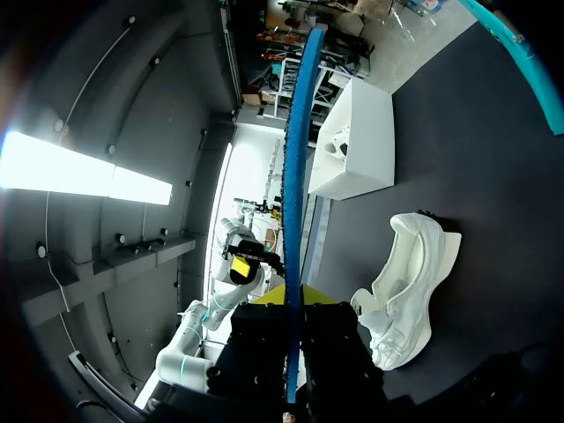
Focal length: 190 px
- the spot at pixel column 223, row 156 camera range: 4.5 m
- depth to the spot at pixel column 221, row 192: 4.6 m
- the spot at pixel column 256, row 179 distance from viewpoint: 4.6 m
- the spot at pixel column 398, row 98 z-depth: 0.4 m
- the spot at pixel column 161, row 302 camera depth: 3.3 m
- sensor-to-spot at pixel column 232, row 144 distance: 4.6 m
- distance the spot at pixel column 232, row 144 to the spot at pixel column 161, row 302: 4.6 m
